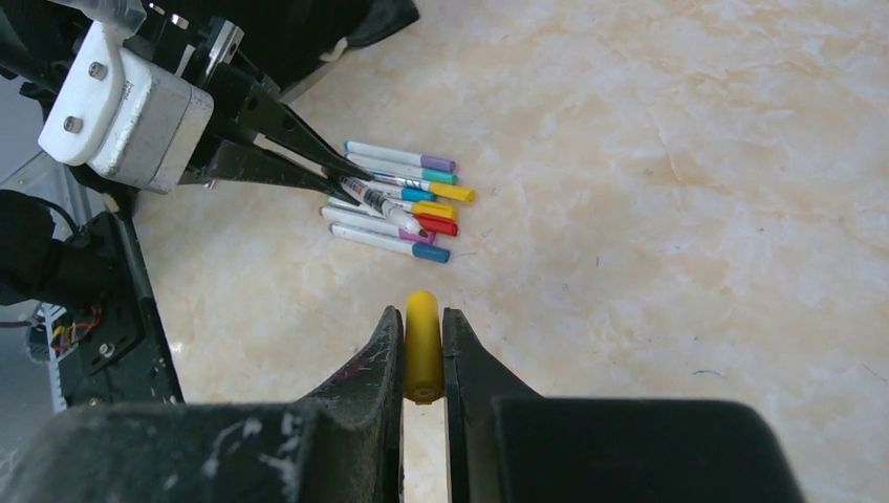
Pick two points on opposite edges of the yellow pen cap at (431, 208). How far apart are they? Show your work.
Actual span ≈ 4.0 cm
Endpoints: (413, 205), (457, 214)
Span in the image = √((457 - 413)² + (214 - 205)²) = 45 px
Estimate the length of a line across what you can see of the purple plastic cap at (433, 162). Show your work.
Actual span ≈ 3.2 cm
Endpoints: (421, 160), (455, 167)
Span in the image = √((455 - 421)² + (167 - 160)²) = 35 px
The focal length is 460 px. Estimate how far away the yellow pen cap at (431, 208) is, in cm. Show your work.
Distance = focal length · actual span / span in the image = 460 · 4.0 / 45 = 40.9 cm
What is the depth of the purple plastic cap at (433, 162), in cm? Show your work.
Distance = focal length · actual span / span in the image = 460 · 3.2 / 35 = 42.1 cm
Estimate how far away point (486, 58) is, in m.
0.450
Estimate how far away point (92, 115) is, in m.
0.139
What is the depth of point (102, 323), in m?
0.466
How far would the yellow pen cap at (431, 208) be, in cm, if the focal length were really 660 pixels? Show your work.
Distance = focal length · actual span / span in the image = 660 · 4.0 / 45 = 58.7 cm
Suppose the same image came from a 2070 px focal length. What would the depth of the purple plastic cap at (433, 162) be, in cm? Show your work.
Distance = focal length · actual span / span in the image = 2070 · 3.2 / 35 = 189.3 cm
